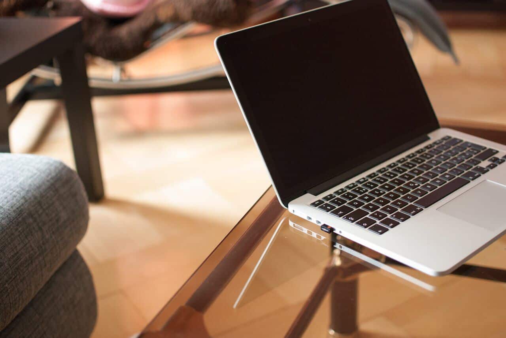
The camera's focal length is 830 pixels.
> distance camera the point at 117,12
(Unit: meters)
2.694 meters
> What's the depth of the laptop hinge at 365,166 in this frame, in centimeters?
124.5 centimeters
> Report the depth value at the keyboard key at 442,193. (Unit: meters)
1.181 meters
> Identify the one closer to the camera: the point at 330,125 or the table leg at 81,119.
The point at 330,125
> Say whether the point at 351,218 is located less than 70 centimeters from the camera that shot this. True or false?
False
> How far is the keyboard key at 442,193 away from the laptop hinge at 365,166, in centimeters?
12.5 centimeters
